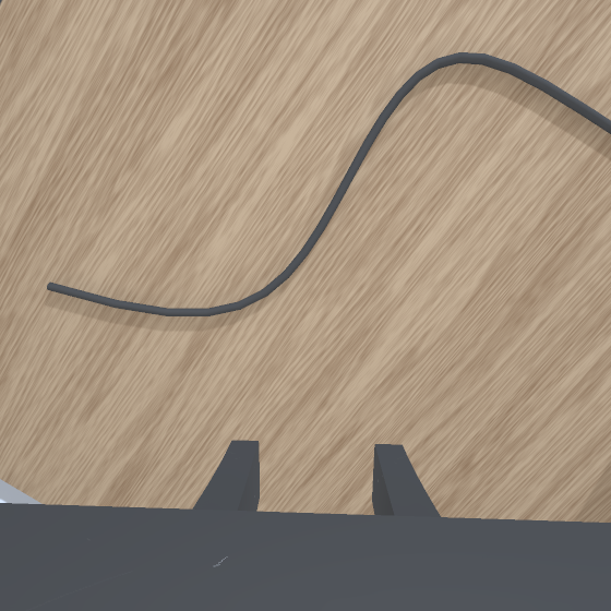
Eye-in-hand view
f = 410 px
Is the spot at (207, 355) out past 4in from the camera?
yes
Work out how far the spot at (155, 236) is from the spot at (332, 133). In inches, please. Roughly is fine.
~4in
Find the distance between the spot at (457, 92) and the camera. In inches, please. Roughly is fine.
~8in
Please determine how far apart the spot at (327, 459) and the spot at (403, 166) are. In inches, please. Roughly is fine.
~7in
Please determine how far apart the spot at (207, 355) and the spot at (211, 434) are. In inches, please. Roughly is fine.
~2in
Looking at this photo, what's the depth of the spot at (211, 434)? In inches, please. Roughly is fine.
~9in
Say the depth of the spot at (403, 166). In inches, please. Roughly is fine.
~8in
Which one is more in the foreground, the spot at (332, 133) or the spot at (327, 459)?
the spot at (332, 133)
